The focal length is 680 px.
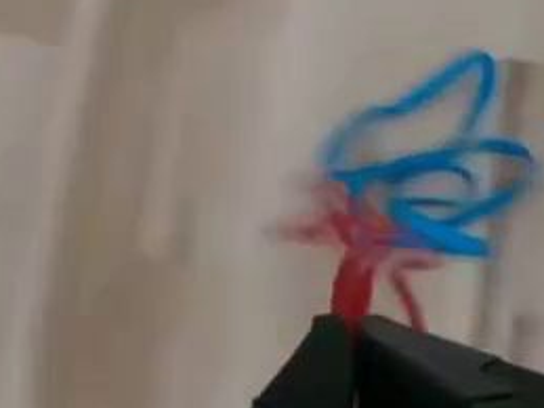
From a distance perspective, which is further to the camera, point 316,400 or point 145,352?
point 145,352

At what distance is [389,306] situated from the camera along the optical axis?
267 mm

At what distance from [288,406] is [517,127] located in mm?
228

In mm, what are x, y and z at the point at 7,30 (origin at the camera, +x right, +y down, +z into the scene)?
(-110, -72, 286)

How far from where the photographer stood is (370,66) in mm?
277

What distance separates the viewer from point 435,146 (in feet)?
0.893

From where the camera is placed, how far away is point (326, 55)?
0.278 m

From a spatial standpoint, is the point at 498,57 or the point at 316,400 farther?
the point at 498,57

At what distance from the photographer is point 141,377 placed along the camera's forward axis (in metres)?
0.269

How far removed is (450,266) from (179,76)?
0.133 meters

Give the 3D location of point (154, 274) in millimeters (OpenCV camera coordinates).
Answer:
(-47, 28, 273)

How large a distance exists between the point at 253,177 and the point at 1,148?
105mm

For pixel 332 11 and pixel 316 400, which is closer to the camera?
pixel 316 400

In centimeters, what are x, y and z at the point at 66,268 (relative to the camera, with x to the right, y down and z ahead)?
(-8.3, 2.6, 27.5)

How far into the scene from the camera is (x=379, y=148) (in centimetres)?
27.3

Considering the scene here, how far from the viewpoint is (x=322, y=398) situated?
0.075 meters

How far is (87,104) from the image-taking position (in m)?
0.281

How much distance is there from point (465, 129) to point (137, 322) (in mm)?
152

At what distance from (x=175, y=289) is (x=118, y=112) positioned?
0.249 ft

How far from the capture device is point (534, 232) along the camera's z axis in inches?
10.51

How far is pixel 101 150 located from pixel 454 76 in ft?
0.479
